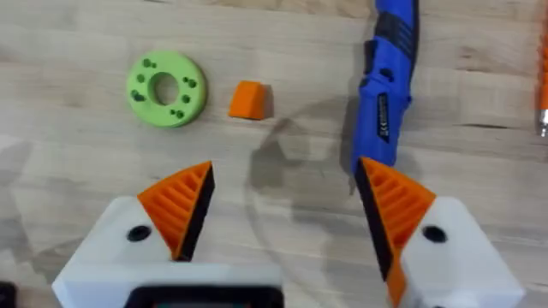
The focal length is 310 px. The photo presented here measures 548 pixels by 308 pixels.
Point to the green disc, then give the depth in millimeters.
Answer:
[164,88], 376 millimeters

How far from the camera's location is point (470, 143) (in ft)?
1.168

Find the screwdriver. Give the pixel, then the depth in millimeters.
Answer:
[387,85], 317 millimeters

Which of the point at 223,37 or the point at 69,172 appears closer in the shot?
the point at 223,37

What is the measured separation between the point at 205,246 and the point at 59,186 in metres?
0.202

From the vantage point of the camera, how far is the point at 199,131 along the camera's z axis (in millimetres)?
379

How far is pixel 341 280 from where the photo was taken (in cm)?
38.2

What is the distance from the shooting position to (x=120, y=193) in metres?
0.395

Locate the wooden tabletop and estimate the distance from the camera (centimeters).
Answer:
(69, 162), 39.5 centimeters

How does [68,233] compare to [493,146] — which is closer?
[493,146]

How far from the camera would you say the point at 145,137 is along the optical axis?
38.5 centimetres

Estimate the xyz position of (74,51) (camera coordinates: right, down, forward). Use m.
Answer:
(-0.250, -0.120, 0.383)

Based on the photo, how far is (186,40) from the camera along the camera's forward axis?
1.219ft

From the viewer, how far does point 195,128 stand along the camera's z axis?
37.9cm

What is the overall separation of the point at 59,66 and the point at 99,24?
73 millimetres

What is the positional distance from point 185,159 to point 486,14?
382mm

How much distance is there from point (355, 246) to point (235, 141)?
0.632ft

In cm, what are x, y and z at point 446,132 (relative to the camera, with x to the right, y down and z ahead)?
(19.2, -2.0, 35.7)

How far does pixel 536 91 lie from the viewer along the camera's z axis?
0.347 metres
